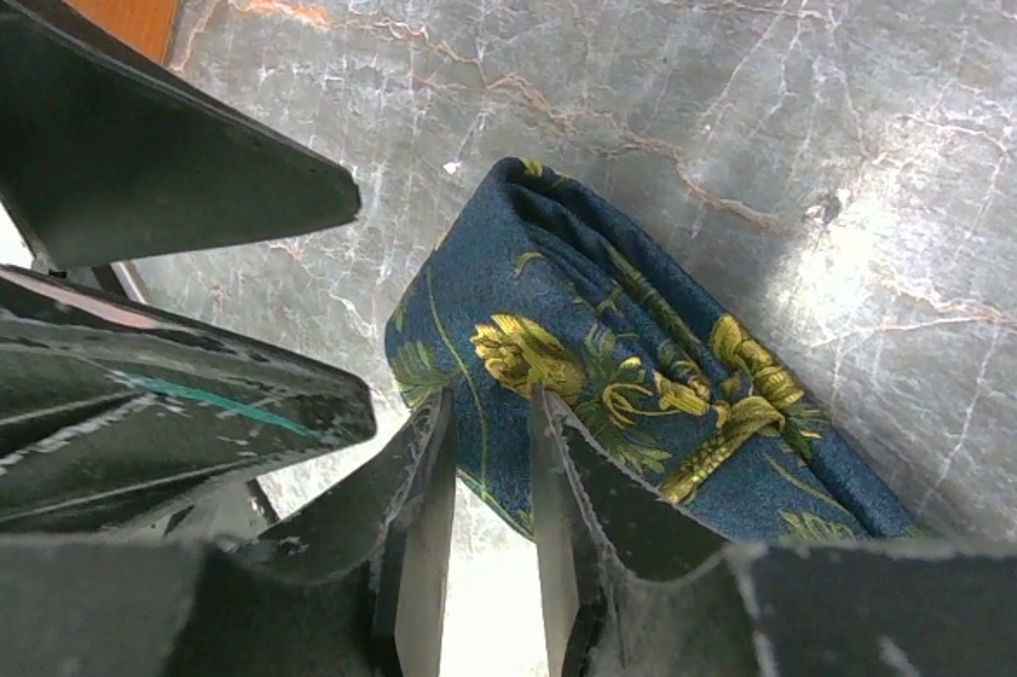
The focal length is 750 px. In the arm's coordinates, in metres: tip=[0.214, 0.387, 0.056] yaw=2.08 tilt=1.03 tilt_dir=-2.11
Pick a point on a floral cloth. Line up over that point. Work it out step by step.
Floral cloth: at (551, 302)
Going straight down, the gripper lands at: (492, 406)
Offset right in the image ≈ 0.013 m
Offset up in the image ≈ 0.021 m
Image right, in the arm's axes = (cos(yaw), sin(yaw)) = (cos(2.08), sin(2.08)) = (-0.487, 0.873)
Image up, in the arm's axes = (-sin(yaw), cos(yaw)) = (-0.873, -0.487)
Move = offset right × image right + offset up × image up = 0.013 × (-0.487, 0.873) + 0.021 × (-0.873, -0.487) = (-0.025, 0.001) m
New position = tip + move = (0.214, 0.387) + (-0.025, 0.001) = (0.189, 0.388) m
Distance to move = √((-0.025)² + 0.001²) = 0.025 m
Lined up before the move (within 0.02 m)? 0.025 ≥ 0.02, so no
